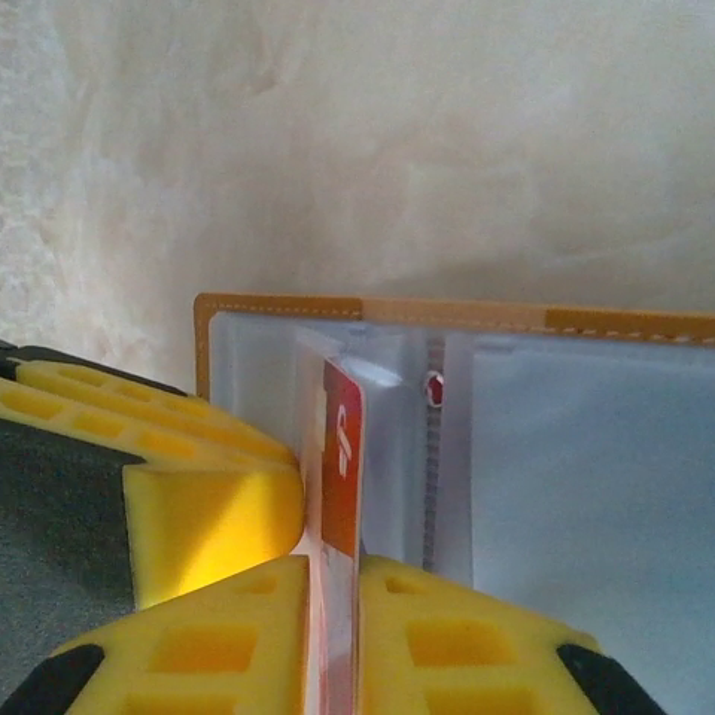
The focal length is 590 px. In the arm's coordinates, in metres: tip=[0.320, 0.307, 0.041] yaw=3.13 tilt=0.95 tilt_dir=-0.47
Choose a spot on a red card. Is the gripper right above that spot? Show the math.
Red card: at (344, 447)
Where the gripper would land: (402, 559)
Gap right in the image: about -0.001 m
Gap up in the image: about 0.021 m
Image right, in the arm's axes = (cos(yaw), sin(yaw)) = (cos(3.13), sin(3.13)) = (-1.000, 0.012)
Image up, in the arm's axes = (-sin(yaw), cos(yaw)) = (-0.012, -1.000)
Move = gap right * image right + gap up * image up = -0.001 * (-1.000, 0.012) + 0.021 * (-0.012, -1.000) = (0.001, -0.021) m
Target = tip + move = (0.320, 0.307) + (0.001, -0.021) = (0.321, 0.286) m
Distance to move = sqrt(0.001^2 + (-0.021)^2) = 0.021 m
Lined up (within 0.02 m)? 0.021 >= 0.02, so no
